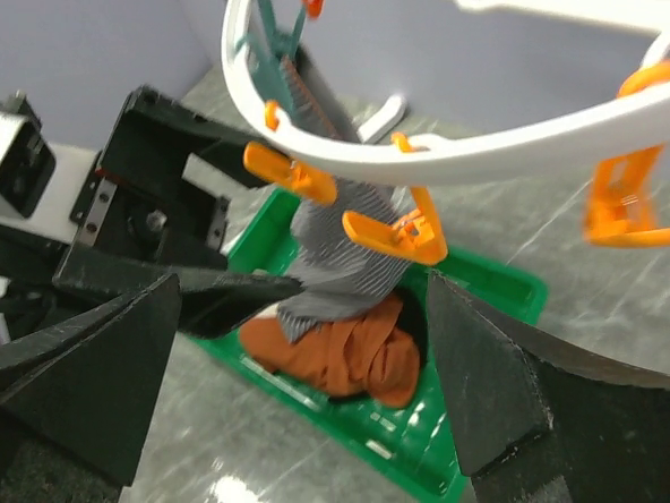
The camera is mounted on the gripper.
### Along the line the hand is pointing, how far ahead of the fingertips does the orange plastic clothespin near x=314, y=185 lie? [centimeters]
Around 9.4 cm

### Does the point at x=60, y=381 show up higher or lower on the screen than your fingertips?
Lower

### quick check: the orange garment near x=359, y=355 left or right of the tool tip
Right

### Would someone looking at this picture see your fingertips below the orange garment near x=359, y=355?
No

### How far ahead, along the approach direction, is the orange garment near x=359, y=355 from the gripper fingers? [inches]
Around 5.1 in

